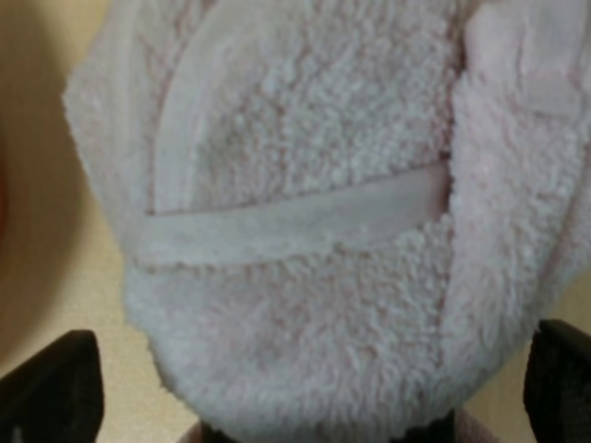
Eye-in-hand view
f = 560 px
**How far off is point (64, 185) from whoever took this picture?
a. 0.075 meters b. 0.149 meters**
b.

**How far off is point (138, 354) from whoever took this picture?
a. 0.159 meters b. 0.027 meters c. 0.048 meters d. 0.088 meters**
a.

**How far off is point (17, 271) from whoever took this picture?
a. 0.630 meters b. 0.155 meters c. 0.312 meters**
b.

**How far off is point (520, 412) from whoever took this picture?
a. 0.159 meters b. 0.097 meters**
a.

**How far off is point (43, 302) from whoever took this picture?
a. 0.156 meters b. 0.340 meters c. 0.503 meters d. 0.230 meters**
a.

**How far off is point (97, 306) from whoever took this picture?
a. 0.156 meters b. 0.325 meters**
a.

